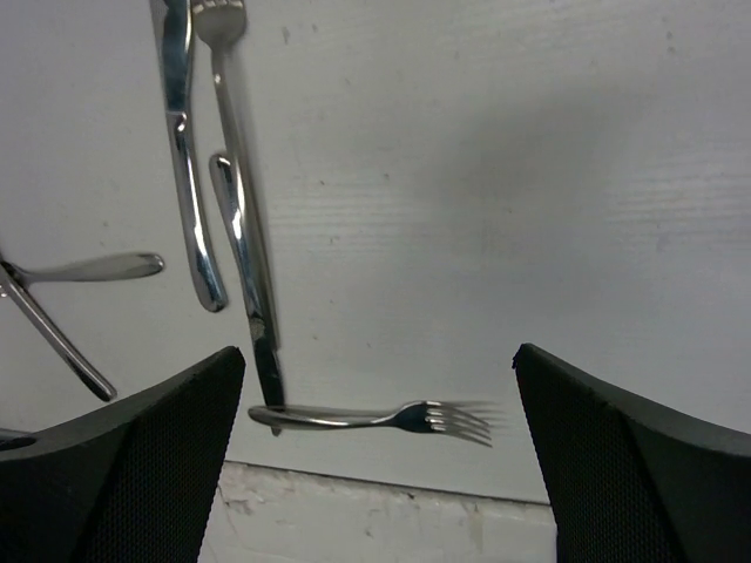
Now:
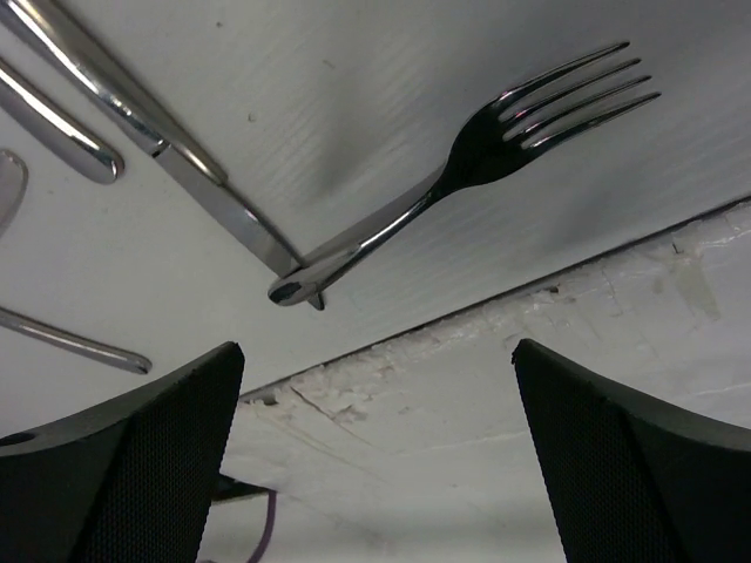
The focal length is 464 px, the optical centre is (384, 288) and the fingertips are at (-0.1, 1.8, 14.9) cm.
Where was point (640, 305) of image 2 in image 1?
[449, 527]
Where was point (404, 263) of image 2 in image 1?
[340, 439]
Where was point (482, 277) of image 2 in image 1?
[378, 469]
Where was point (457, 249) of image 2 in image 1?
[373, 448]
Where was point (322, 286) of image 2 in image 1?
[285, 424]
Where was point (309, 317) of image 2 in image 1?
[264, 435]
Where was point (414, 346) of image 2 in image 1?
[317, 486]
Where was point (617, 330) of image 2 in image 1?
[432, 535]
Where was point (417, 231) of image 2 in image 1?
[359, 430]
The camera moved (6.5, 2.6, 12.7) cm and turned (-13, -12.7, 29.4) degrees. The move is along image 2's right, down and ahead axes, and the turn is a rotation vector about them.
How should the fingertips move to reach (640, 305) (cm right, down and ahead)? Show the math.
Same point in image 1: (449, 527)
Lens distortion: small, but there's too little parallax to triangulate reliably
Depth: about 16.6 cm
Right of the camera = (x - centre x) * depth / focal length = (640 - 384) * 16.6 / 464 = 9.2 cm
Down from the camera = (y - centre y) * depth / focal length = (305 - 288) * 16.6 / 464 = 0.6 cm
Offset = (right, down, depth) - fingertips = (9.2, 0.6, 16.6) - (-0.1, 1.8, 14.9) = (9.3, -1.2, 1.7) cm
Is that point where the fingertips would close? no
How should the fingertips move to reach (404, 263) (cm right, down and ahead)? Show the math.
Same point in image 1: (340, 439)
Lens distortion: small
Corrected for the turn = (340, 439) rotated by (13, 12.7, -29.4) degrees = (491, 311)
Parallax in x = 491 - 404 = 87 px
Pixels from centre = 491 - 384 = 107 px
Depth = (focal length * move right - pixels from centre * move ahead) / parallax = (464 * 6.5 - 107 * 12.7) / 87 = (3016 - 1358.9) / 87 = 1657.1 / 87 = 19.0 cm
Right of the camera = (x - centre x) * depth / focal length = (404 - 384) * 19.0 / 464 = 0.8 cm
Down from the camera = (y - centre y) * depth / focal length = (263 - 288) * 19.0 / 464 = -1.0 cm
Offset = (right, down, depth) - fingertips = (0.8, -1.0, 19.0) - (-0.1, 1.8, 14.9) = (0.9, -2.8, 4.1) cm
Is that point where the fingertips would close? no
